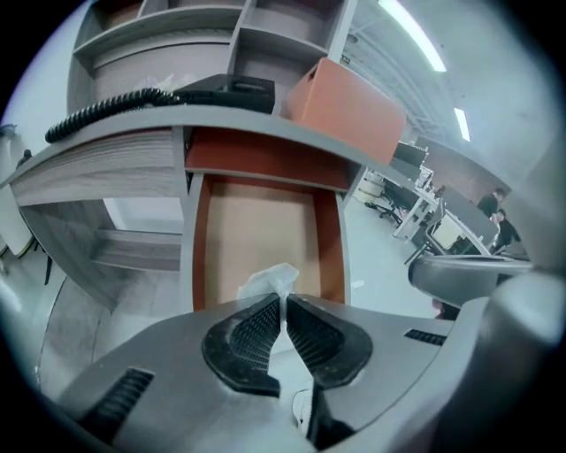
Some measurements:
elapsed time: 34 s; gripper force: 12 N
> What's the range from the camera to the table at (266,123)? (Unit: millimetres) Digits only.
72
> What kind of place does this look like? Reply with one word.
Office
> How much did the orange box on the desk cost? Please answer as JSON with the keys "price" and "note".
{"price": null, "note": "The photo doesn't show what the box cost."}
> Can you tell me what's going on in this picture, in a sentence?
A gripper holds a crumpled whitish piece of thin material in front of an open, empty-looking drawer under a grey desk, with people and other desks in the background.
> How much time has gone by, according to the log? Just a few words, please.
34 seconds
